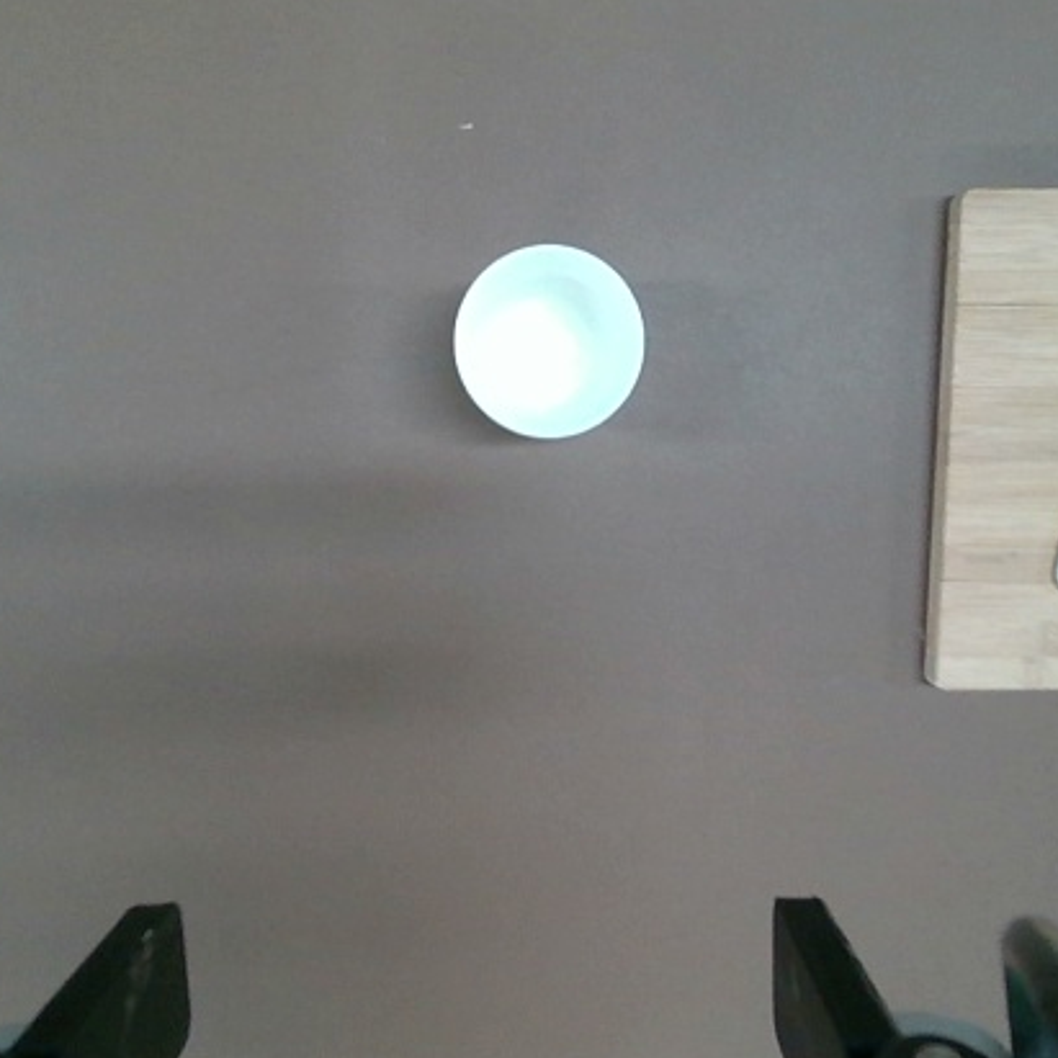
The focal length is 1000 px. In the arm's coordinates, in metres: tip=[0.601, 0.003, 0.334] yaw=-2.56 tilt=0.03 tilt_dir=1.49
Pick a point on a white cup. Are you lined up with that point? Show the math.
White cup: at (552, 335)
Where the gripper would land: (527, 580)
Gap right in the picture ~ 0.014 m
Gap up in the picture ~ 0.118 m
Picture right, in the arm's axes = (cos(yaw), sin(yaw)) = (cos(-2.56), sin(-2.56)) = (-0.836, -0.549)
Picture up, in the arm's axes = (-sin(yaw), cos(yaw)) = (0.549, -0.836)
Move = gap right * picture right + gap up * picture up = 0.014 * (-0.836, -0.549) + 0.118 * (0.549, -0.836) = (0.053, -0.106) m
Goal = tip + move = (0.601, 0.003) + (0.053, -0.106) = (0.654, -0.103) m
Length of the move = sqrt(0.053**2 + (-0.106)**2) = 0.119 m
Lined up (within 0.02 m)? 0.119 >= 0.02, so no
